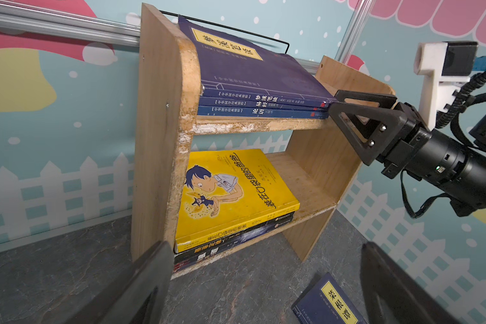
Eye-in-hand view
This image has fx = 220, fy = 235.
[INFO] the yellow book at (x=236, y=193) vs the top navy book at (x=244, y=72) nearest fingers: top navy book
